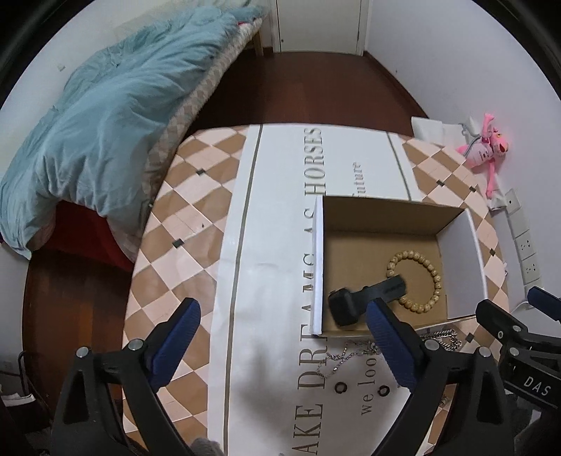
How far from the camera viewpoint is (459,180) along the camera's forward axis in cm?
27.6

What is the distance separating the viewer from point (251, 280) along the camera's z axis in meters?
0.232

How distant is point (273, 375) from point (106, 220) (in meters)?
0.385

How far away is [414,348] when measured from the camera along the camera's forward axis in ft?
0.210

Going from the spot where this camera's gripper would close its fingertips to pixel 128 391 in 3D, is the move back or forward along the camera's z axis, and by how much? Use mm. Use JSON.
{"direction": "back", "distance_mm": 91}

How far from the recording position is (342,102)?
1093 mm

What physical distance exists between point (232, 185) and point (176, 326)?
236mm

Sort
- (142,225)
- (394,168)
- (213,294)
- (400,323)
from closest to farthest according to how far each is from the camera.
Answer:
(400,323)
(213,294)
(394,168)
(142,225)

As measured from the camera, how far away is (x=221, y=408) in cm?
17.2

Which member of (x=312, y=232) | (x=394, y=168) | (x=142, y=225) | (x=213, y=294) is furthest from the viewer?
(x=142, y=225)

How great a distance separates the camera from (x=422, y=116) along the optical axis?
968 mm

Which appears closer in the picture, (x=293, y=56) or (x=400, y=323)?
(x=400, y=323)

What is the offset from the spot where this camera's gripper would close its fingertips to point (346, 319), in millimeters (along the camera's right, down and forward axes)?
(59, 38, 48)

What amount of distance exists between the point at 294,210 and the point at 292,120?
96.4cm

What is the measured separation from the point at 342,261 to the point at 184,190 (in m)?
0.239

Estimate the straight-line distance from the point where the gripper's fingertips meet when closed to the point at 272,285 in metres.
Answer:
0.100

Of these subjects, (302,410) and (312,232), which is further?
(312,232)

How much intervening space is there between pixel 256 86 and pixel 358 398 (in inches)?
64.78

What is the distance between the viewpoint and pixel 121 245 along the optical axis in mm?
346

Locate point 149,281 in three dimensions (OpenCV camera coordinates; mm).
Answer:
(-170, 55, 236)

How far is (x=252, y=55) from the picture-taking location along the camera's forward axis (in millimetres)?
1578

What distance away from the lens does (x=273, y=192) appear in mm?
279

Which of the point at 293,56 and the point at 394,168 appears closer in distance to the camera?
the point at 394,168

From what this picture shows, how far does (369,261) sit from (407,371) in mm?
180

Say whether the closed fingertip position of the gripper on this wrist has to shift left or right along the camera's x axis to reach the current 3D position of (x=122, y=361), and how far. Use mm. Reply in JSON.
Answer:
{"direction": "left", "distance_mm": 58}

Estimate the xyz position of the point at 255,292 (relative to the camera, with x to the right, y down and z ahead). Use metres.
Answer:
(-0.029, 0.058, 0.227)

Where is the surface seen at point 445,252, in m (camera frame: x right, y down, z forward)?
(0.206, 0.018, 0.214)
